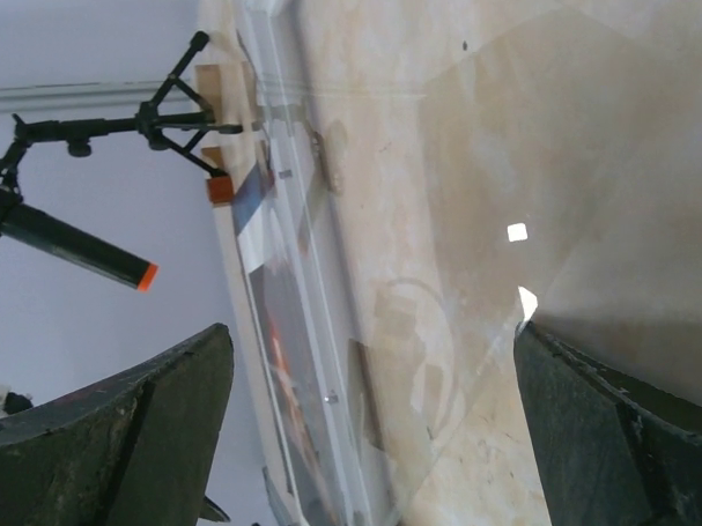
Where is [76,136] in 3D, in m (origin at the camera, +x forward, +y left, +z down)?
(0.526, 0.277, -0.128)

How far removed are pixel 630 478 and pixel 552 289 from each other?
2.45 inches

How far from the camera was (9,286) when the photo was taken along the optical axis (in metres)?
0.844

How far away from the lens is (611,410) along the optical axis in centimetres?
8.4

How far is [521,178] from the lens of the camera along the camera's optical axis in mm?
135

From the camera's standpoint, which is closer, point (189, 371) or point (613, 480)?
point (613, 480)

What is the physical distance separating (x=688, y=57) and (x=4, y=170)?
1.901ft

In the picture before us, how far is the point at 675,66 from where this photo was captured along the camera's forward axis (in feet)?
0.291

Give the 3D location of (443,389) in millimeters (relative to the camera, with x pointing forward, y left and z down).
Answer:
(204, -38, 52)

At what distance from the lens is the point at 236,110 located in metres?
0.509

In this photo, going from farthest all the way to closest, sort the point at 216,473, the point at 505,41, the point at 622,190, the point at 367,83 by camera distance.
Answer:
1. the point at 216,473
2. the point at 367,83
3. the point at 505,41
4. the point at 622,190

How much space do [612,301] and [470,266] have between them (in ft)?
0.194

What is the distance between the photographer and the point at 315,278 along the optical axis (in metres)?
0.282

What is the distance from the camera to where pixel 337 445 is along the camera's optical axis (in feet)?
0.938

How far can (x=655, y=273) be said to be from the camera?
0.101 meters

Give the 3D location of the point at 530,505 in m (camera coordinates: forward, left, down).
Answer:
(0.162, -0.060, 0.081)

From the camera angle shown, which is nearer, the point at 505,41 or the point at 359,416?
the point at 505,41

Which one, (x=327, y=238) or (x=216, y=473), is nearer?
(x=327, y=238)

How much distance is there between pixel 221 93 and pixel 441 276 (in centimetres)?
47.2

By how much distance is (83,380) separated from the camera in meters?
0.875

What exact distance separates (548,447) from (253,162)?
0.409m

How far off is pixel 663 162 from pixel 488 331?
0.275 ft

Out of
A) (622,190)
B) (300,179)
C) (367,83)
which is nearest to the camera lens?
(622,190)
